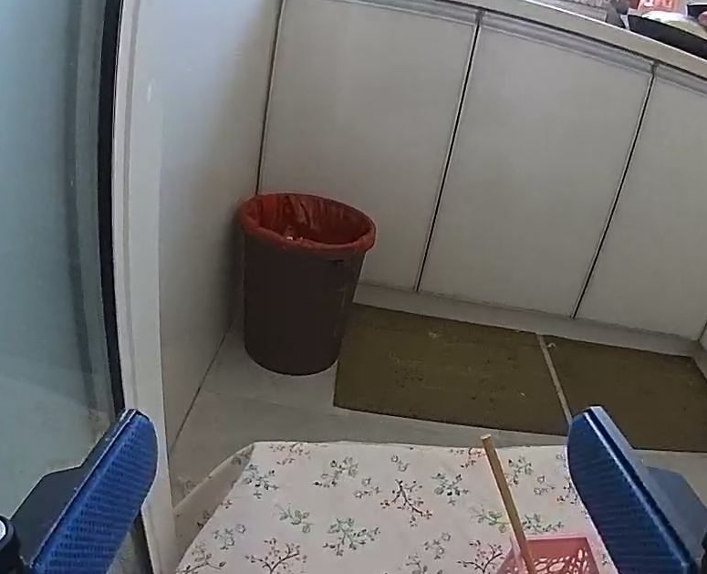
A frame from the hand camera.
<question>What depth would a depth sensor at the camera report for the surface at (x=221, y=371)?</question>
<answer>It's about 110.0 cm away.</answer>
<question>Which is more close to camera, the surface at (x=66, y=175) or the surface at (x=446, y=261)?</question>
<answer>The surface at (x=66, y=175) is closest.</answer>
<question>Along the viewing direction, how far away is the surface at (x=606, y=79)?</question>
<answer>105.0 cm from the camera.</answer>
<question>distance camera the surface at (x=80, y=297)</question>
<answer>I'd say 28.1 cm.</answer>
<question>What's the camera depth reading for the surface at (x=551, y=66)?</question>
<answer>105.0 cm, roughly.</answer>
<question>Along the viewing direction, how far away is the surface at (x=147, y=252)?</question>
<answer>Estimated at 33.1 cm.</answer>
